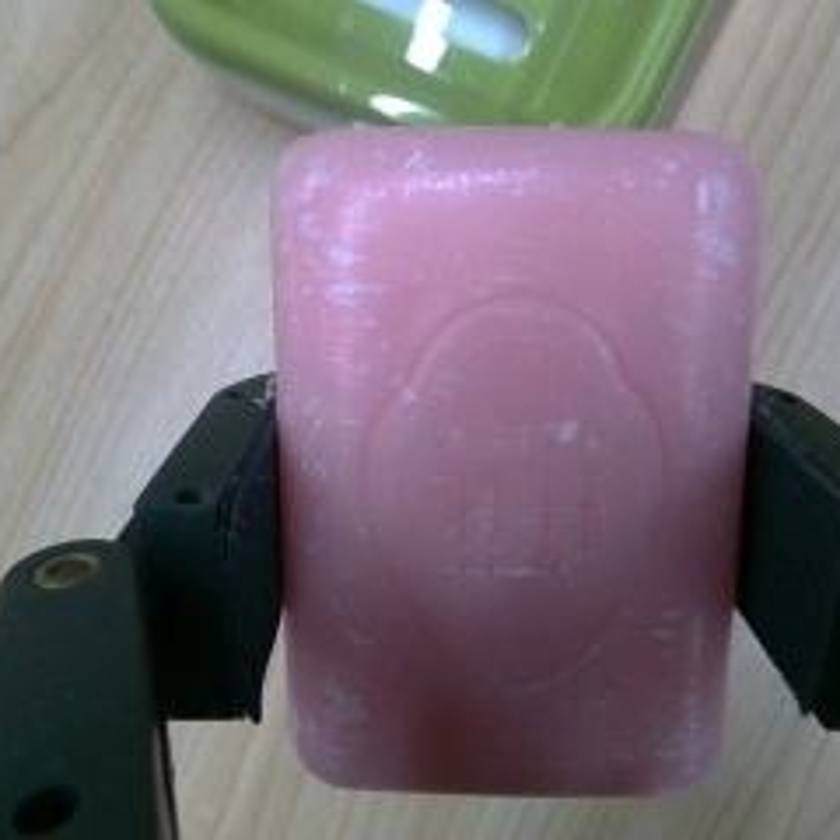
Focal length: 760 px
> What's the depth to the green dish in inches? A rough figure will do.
5 inches
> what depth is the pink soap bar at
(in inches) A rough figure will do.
3 inches
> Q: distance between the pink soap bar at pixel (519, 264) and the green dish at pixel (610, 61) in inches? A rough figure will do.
3 inches
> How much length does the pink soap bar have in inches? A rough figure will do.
3 inches
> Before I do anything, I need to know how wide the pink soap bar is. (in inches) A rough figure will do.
2 inches
